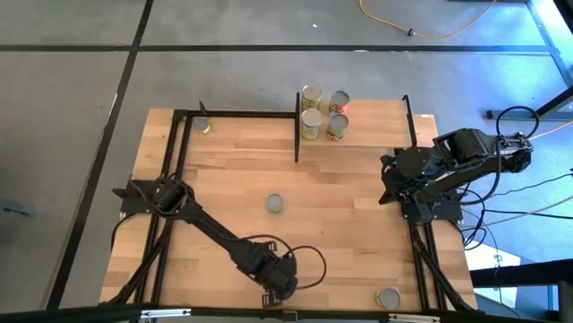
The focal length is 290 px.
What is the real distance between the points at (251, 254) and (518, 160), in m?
0.676
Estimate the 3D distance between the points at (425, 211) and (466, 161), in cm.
14.4
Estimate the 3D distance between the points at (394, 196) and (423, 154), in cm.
16.3
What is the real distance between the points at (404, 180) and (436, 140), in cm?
11.0
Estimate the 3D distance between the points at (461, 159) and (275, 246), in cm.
54.8
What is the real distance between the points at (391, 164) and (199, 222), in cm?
48.4
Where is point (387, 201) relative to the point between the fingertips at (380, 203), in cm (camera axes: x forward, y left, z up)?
-2.9, -0.6, 0.9
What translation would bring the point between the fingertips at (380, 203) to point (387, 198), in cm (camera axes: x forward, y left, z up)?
-2.9, -0.6, 1.6
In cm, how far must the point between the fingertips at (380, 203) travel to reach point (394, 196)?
7.0
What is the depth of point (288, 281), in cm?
69.3
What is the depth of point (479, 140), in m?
0.568
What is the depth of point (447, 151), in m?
0.580
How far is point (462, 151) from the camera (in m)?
0.569
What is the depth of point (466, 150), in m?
0.563
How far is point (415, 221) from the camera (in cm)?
63.7
